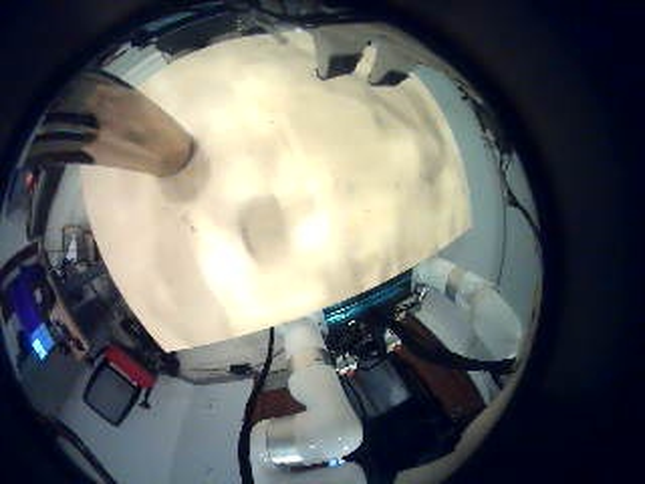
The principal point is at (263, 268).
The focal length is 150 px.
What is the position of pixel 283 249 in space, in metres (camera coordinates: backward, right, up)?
(-0.283, 0.034, 0.037)

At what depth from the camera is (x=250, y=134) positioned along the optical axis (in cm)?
20.5

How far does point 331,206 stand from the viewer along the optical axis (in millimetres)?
255

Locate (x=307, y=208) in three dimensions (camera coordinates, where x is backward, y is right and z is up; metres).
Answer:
(-0.257, 0.076, 0.109)

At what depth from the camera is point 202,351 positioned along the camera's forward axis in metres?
1.300

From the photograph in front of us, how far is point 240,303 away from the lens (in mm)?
324

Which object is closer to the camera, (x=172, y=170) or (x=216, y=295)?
(x=172, y=170)

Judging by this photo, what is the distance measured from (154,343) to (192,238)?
5.342 ft

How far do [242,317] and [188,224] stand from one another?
0.232m

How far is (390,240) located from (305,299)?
240mm

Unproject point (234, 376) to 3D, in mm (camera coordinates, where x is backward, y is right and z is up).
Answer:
(-1449, -345, -1208)

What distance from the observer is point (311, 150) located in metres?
0.217

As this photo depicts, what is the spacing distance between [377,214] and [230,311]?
0.386 meters

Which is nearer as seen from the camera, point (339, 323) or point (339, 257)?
point (339, 257)

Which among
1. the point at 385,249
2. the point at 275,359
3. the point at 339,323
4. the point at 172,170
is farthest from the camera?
the point at 275,359

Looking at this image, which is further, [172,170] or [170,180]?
[170,180]

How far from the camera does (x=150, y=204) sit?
0.786 ft

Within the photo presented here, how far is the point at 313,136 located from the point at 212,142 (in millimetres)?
180

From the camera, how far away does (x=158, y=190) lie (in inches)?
9.11

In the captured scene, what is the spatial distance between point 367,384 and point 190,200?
99.1 centimetres

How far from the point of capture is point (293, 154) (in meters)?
0.220

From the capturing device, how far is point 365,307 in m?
0.400

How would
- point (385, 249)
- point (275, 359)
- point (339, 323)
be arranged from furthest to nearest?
point (275, 359), point (339, 323), point (385, 249)
